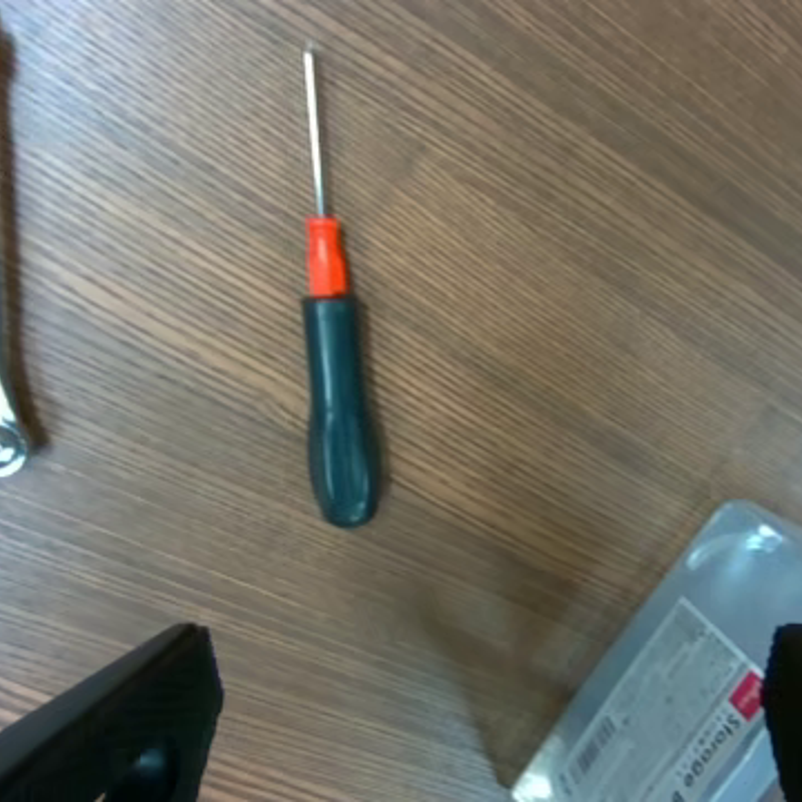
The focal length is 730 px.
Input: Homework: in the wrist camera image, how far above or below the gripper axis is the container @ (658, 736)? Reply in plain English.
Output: That's 0.129 meters down, gripper frame.
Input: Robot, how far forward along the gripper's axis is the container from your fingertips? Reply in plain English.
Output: The container is 0.093 meters ahead.
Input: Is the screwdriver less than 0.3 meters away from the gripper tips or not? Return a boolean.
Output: True
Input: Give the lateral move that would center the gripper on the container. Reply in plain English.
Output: It comes to 0.053 meters to the right.
